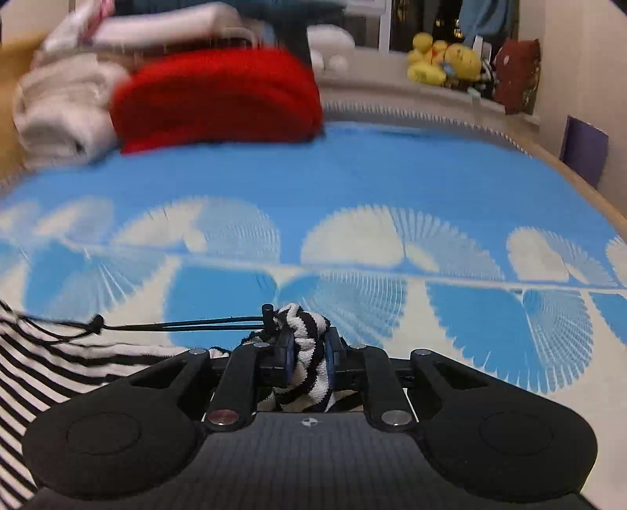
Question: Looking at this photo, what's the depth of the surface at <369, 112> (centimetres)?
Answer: It's roughly 96.7 cm from the lens.

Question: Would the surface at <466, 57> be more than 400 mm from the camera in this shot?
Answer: Yes.

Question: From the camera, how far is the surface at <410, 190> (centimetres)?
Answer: The surface at <410, 190> sits about 50.3 cm away.

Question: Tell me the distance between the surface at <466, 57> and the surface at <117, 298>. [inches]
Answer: Best guess: 54.8 in.

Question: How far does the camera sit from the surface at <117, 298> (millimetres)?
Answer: I'd say 299 mm.

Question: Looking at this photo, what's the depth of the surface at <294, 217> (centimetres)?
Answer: Somewhere near 43.0 cm.

